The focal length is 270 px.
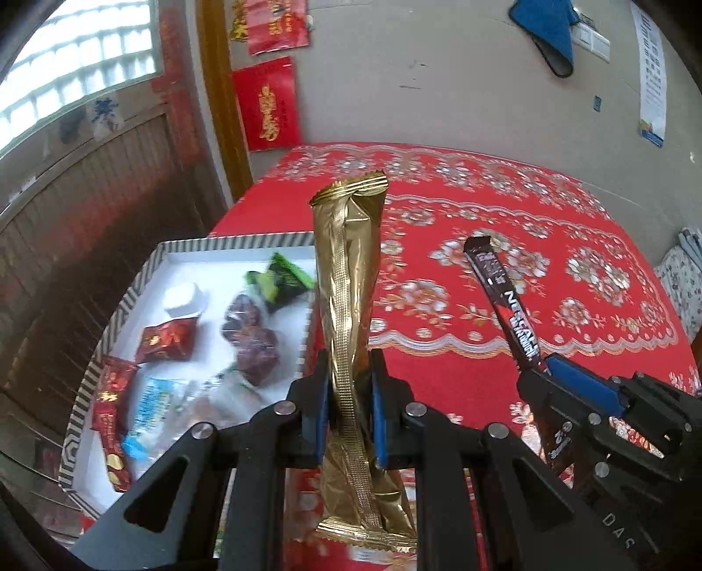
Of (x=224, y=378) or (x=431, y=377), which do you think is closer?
(x=224, y=378)

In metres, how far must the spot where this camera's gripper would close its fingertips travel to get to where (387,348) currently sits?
0.10

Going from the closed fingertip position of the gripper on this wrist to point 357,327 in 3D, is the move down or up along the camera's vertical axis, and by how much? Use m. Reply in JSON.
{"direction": "up", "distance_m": 0.021}

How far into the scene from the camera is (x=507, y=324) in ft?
0.39

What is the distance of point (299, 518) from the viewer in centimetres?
13.0

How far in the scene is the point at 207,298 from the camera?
265mm

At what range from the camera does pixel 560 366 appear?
106 millimetres

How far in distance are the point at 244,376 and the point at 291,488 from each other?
9.1 cm

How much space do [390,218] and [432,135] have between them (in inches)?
15.72

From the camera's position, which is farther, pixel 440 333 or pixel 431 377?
pixel 440 333

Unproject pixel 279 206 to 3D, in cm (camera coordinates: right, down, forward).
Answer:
(-10.6, -13.1, 39.7)

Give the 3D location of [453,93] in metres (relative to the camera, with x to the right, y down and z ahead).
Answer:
(0.255, -0.475, 0.487)

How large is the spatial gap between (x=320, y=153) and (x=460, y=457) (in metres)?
0.63

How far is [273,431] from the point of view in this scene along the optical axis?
0.219ft

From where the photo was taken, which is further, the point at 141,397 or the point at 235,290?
the point at 235,290

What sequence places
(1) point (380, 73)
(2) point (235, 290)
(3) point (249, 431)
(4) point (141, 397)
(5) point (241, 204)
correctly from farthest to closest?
(1) point (380, 73)
(5) point (241, 204)
(2) point (235, 290)
(4) point (141, 397)
(3) point (249, 431)

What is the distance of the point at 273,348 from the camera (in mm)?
183

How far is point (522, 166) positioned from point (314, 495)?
76.6 centimetres

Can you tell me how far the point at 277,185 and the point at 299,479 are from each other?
1.487 feet

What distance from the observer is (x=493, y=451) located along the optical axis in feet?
0.18

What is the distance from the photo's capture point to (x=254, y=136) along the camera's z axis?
2.076ft

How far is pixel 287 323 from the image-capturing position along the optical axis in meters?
0.24

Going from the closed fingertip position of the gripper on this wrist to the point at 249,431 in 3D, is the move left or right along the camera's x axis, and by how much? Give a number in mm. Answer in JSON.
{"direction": "left", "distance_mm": 28}

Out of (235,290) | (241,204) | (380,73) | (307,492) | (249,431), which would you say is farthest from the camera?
(380,73)

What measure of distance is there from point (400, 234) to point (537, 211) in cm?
28.6

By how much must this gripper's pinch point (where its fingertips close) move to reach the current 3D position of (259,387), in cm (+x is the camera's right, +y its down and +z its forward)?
(-7.0, 4.2, 6.7)

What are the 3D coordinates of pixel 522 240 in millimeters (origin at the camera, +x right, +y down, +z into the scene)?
(248, -71, 322)
